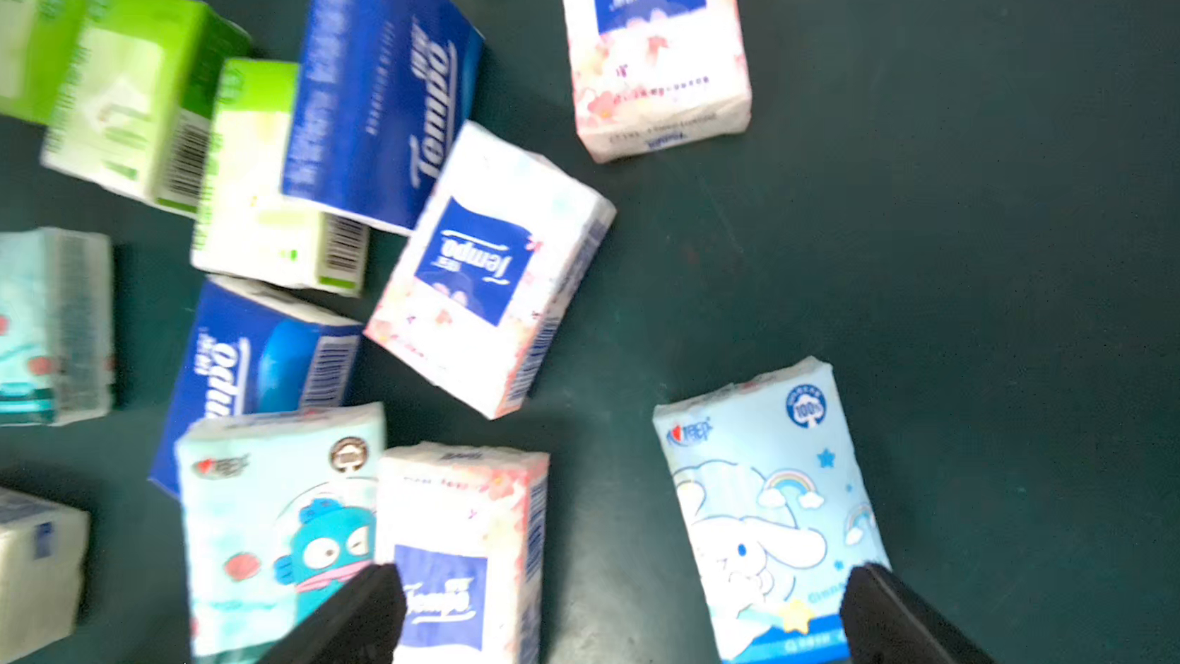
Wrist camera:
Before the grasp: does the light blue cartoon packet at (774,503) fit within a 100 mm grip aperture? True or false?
true
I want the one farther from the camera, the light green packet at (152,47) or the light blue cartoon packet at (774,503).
The light green packet is the more distant one.
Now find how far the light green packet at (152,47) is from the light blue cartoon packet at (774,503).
That's roughly 27.0 cm.
